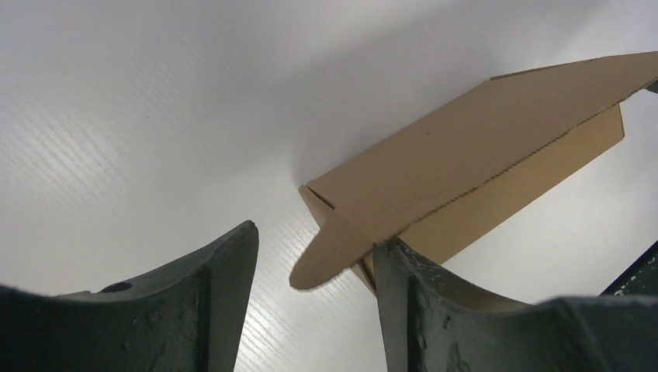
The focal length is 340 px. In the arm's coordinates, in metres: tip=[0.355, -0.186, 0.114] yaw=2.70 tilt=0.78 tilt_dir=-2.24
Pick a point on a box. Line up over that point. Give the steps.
Box: at (444, 180)
Going straight down, the gripper lands at: (290, 194)
Gap right in the image ≈ 0.051 m
Gap up in the image ≈ 0.022 m
Image right, in the arm's axes = (cos(yaw), sin(yaw)) = (cos(2.70), sin(2.70)) = (-0.904, 0.427)
Image up, in the arm's axes = (-sin(yaw), cos(yaw)) = (-0.427, -0.904)
Move = gap right × image right + gap up × image up = 0.051 × (-0.904, 0.427) + 0.022 × (-0.427, -0.904) = (-0.055, 0.002) m
New position = tip + move = (0.355, -0.186) + (-0.055, 0.002) = (0.300, -0.184) m
Distance to move = √((-0.055)² + 0.002²) = 0.055 m
Lined up to begin with (within 0.02 m)? 0.055 ≥ 0.02, so no
